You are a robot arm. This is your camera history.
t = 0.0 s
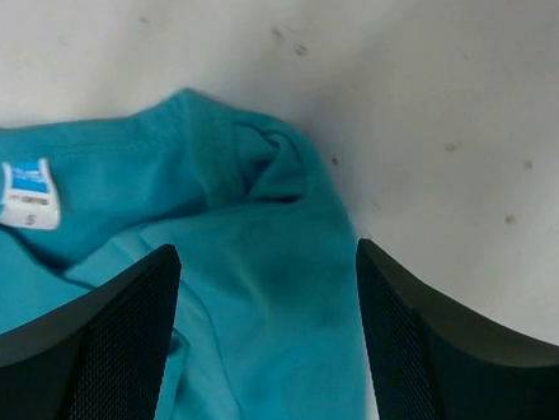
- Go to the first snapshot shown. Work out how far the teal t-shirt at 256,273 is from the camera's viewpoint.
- 17.5 cm
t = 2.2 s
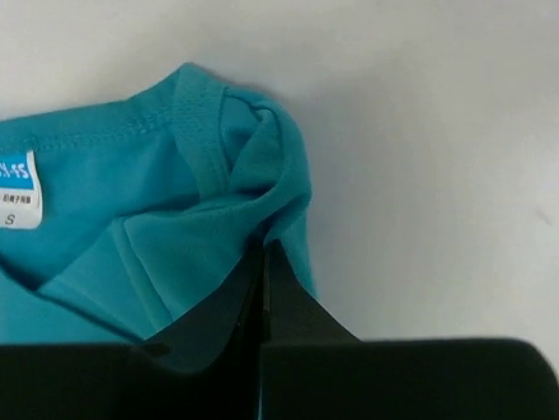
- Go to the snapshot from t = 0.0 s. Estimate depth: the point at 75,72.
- 16.4 cm
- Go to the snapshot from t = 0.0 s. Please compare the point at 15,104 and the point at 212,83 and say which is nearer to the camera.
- the point at 212,83
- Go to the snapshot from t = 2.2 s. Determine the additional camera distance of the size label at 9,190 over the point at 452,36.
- 4.8 cm
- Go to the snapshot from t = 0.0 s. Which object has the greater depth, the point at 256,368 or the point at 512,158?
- the point at 256,368
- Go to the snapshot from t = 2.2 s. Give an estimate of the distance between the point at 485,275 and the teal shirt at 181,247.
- 9.8 cm
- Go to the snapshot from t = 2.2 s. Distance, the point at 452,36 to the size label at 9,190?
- 15.5 cm
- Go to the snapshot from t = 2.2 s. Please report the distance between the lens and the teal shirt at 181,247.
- 16.6 cm
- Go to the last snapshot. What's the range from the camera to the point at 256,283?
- 11.1 cm
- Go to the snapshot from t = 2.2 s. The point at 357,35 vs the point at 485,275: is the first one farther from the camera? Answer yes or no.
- no
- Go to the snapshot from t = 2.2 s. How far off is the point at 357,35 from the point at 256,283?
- 7.3 cm
